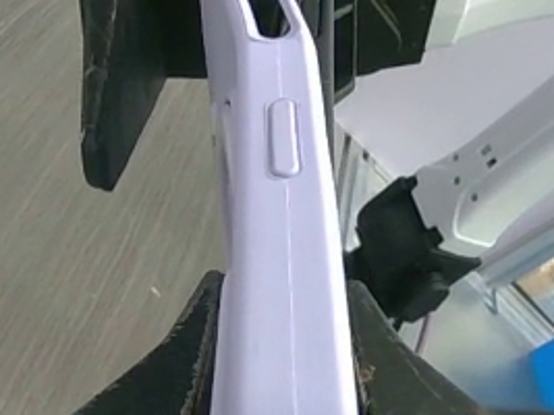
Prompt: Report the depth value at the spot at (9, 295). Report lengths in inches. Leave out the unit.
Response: 18.2

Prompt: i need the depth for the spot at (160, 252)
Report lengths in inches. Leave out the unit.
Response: 22.8

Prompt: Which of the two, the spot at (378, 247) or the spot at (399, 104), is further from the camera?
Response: spot at (399, 104)

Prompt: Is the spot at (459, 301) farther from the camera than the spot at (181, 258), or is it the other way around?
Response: spot at (459, 301)

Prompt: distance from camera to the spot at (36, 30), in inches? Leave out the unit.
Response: 24.2

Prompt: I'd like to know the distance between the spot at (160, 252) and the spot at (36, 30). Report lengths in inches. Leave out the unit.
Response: 7.7

